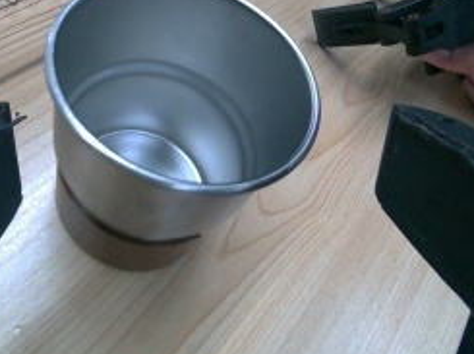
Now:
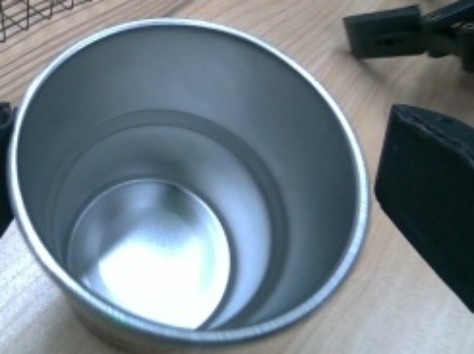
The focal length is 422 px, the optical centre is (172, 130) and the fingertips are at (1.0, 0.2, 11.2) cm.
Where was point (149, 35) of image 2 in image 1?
out of view
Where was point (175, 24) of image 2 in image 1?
out of view
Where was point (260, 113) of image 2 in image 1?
[235, 60]
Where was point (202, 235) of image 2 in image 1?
[183, 174]
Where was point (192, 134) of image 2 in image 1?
[179, 82]
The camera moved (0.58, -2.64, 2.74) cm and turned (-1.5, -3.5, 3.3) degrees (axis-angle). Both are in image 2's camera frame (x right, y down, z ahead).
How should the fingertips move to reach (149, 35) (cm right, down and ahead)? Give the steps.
Same point in image 1: out of view, so can't triangulate
Depth by eye ≈ 11.5 cm
Right of the camera = (x − centre x) × depth / focal length = (149 − 172) × 11.5 / 422 = -0.6 cm
Down from the camera = (y − centre y) × depth / focal length = (35 − 130) × 11.5 / 422 = -2.6 cm
From the fingertips = (right, down, depth) − fingertips = (-0.6, -2.6, 11.5) − (1.0, 0.2, 11.2) = (-1.6, -2.8, 0.3) cm
If I closed now, would that point be between the fingertips? no
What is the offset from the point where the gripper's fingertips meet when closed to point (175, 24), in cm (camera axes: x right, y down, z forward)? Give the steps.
Same point in image 1: out of view, so can't triangulate
Depth by eye ≈ 11.4 cm
Right of the camera = (x − centre x) × depth / focal length = (175 − 172) × 11.4 / 422 = 0.1 cm
Down from the camera = (y − centre y) × depth / focal length = (24 − 130) × 11.4 / 422 = -2.9 cm
From the fingertips = (right, down, depth) − fingertips = (0.1, -2.9, 11.4) − (1.0, 0.2, 11.2) = (-0.9, -3.1, 0.2) cm
If I closed now, would that point be between the fingertips? no
